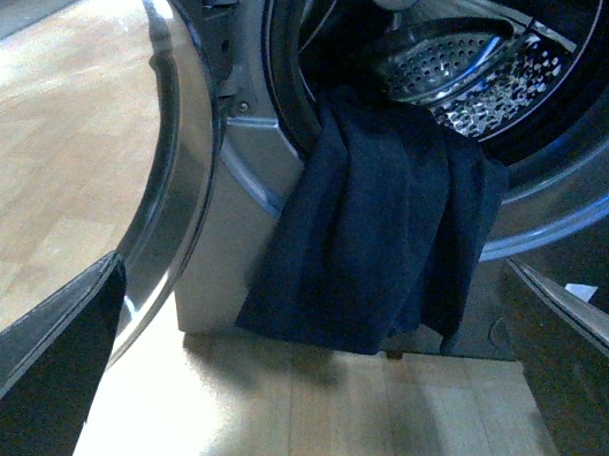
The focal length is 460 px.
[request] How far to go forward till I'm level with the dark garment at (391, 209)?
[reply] Around 31.4 centimetres forward.
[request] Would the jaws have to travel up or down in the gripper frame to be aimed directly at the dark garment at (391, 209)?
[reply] The gripper should go down.
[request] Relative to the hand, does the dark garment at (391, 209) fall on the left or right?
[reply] The answer is right.
